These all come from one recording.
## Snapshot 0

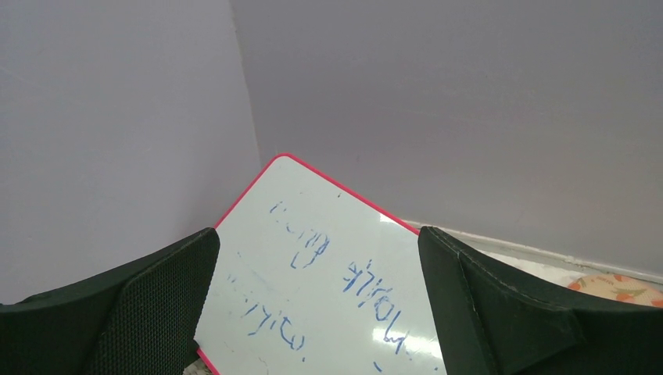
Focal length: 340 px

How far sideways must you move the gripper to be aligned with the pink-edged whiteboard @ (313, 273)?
It's 2 cm to the left.
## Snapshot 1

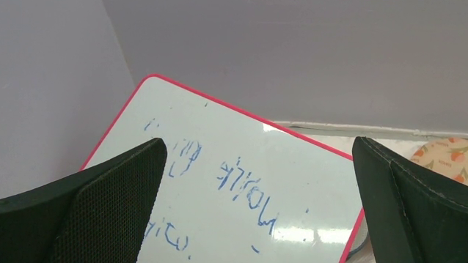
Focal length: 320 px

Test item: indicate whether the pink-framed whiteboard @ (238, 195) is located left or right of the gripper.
It's left for the pink-framed whiteboard @ (238, 195).
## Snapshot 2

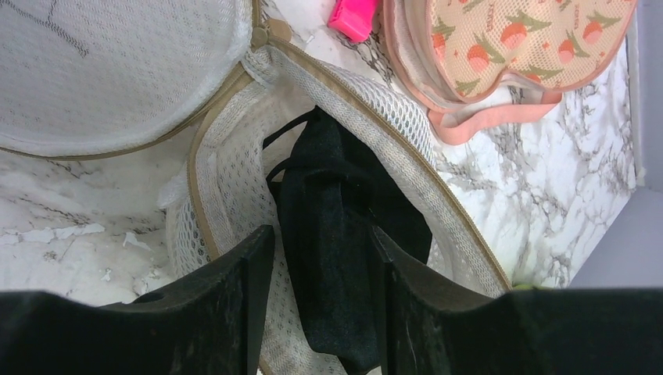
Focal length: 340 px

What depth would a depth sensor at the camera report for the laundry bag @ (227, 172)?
Roughly 15 cm.
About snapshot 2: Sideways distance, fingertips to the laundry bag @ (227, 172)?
About 4 cm to the left, I think.
